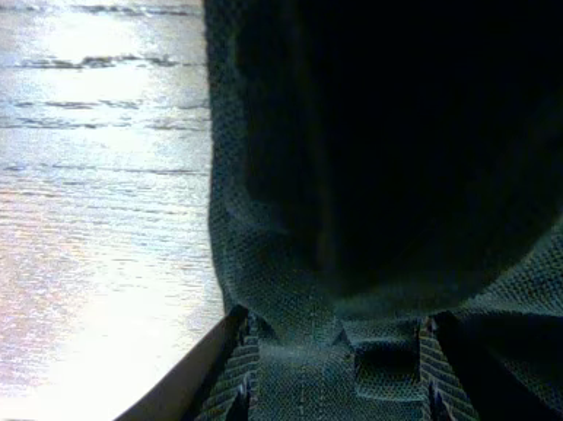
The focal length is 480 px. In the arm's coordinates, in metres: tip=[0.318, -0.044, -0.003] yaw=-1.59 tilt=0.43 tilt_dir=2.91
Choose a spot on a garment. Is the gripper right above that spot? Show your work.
Garment: pixel (511, 95)
Where the gripper would land: (338, 327)
Error right in the picture ~ 0.018 m
Error up in the picture ~ 0.061 m
Picture right, in the arm's axes = (cos(yaw), sin(yaw)) = (cos(-1.59), sin(-1.59)) = (-0.019, -1.000)
Picture up, in the arm's axes = (-sin(yaw), cos(yaw)) = (1.000, -0.019)
Move = error right * picture right + error up * picture up = 0.018 * (-0.019, -1.000) + 0.061 * (1.000, -0.019) = (0.061, -0.019) m
Target = tip + move = (0.318, -0.044) + (0.061, -0.019) = (0.379, -0.063) m
Length of the move = sqrt(0.061**2 + (-0.019)**2) = 0.064 m
Lined up (within 0.02 m)? 0.064 >= 0.02, so no
